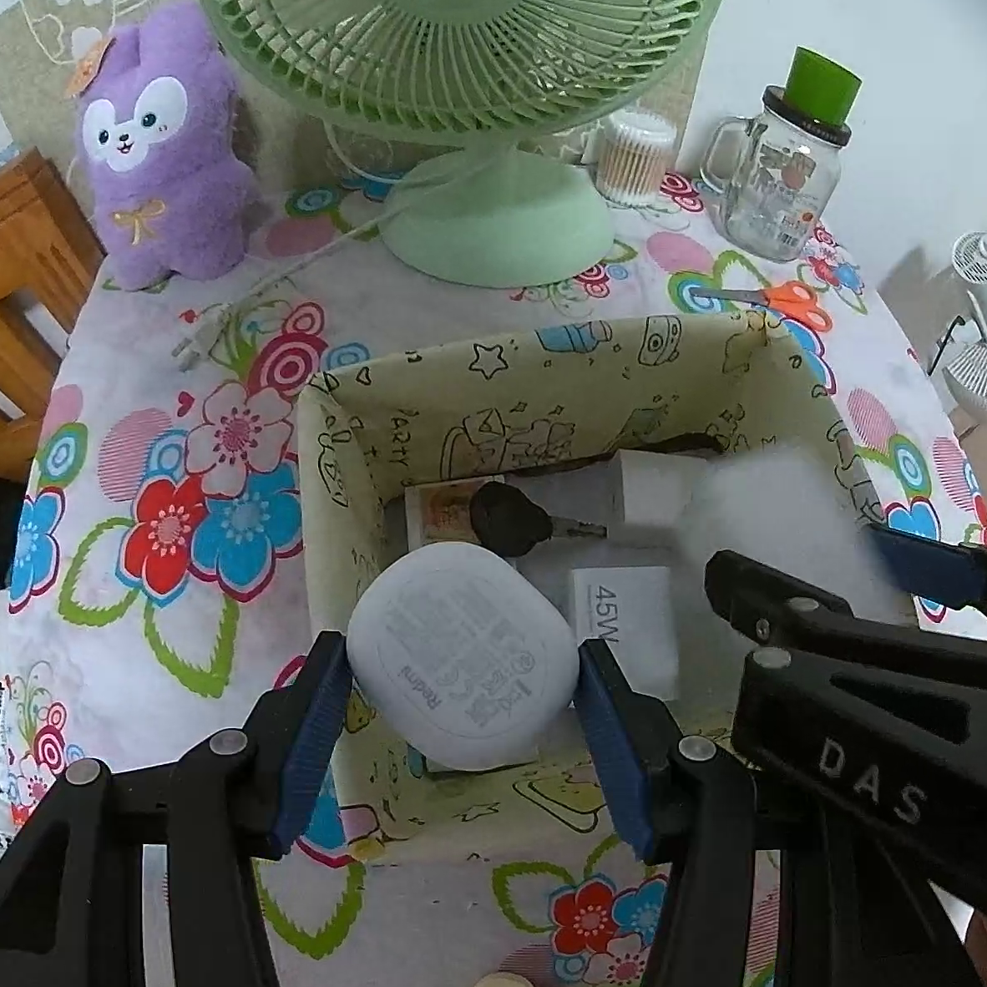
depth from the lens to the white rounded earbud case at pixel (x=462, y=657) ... 104 millimeters
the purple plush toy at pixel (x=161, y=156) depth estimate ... 234 millimeters
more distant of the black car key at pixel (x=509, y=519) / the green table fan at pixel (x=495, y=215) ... The green table fan
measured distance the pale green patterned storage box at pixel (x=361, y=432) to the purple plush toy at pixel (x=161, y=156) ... 262 millimeters
